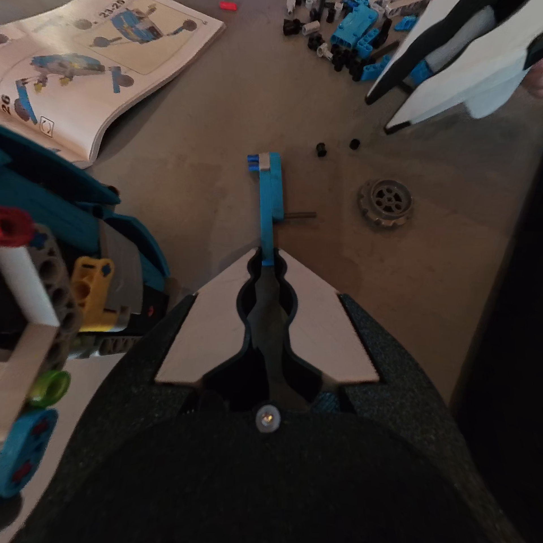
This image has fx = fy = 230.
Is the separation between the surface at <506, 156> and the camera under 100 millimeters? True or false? False
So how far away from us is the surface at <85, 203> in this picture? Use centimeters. Maybe 8.1 centimeters.
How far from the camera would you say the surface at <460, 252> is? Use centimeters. About 17.0 centimeters.
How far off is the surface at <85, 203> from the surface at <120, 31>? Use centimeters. ~23.6 centimeters
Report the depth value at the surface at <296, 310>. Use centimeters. Estimated at 8.7 centimeters.
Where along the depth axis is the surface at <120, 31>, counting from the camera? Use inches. Maybe 8.0 inches.
